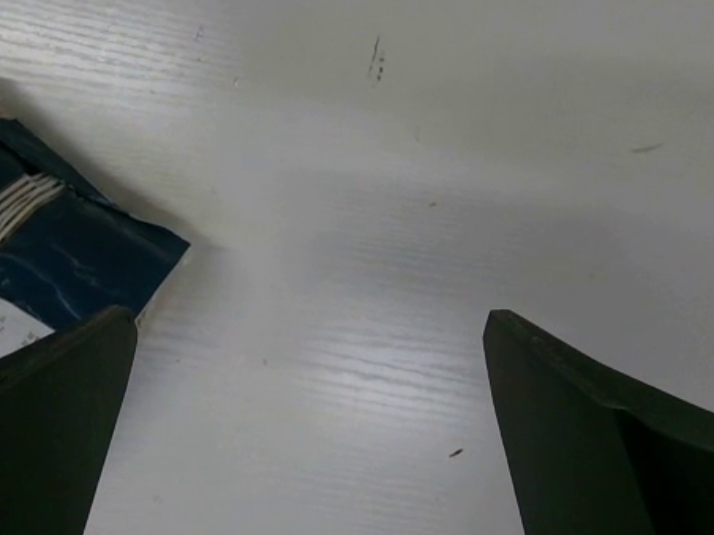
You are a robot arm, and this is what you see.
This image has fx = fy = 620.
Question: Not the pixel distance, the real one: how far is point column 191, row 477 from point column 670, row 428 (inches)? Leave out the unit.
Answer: 10.1

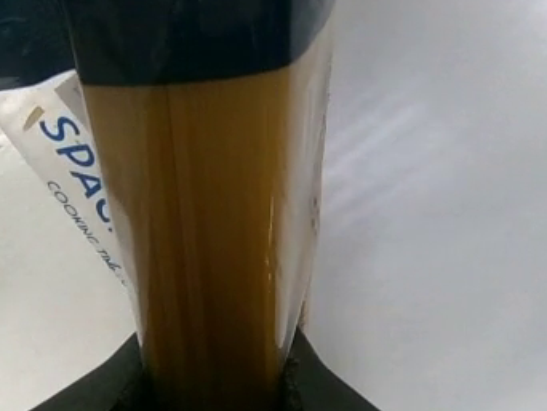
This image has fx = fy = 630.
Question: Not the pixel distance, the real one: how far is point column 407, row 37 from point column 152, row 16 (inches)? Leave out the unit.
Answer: 4.4

